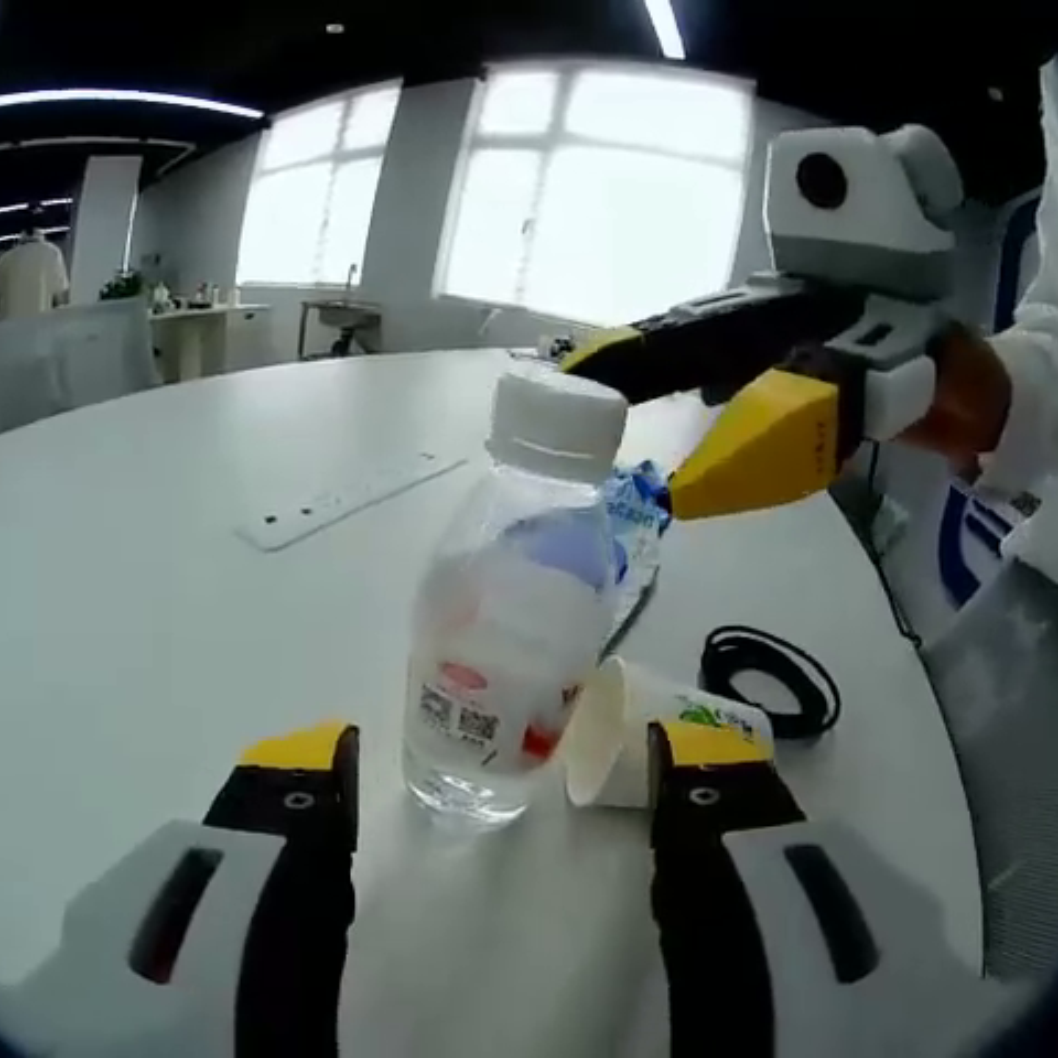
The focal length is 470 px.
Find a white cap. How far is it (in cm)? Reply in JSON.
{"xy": [558, 424], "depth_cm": 9.8}
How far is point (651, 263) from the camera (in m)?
2.137
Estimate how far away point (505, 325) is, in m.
2.585
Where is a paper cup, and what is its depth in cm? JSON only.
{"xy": [635, 695], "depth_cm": 17.4}
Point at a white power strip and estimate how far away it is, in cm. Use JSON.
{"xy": [283, 523], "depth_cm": 35.4}
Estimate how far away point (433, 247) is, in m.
2.595
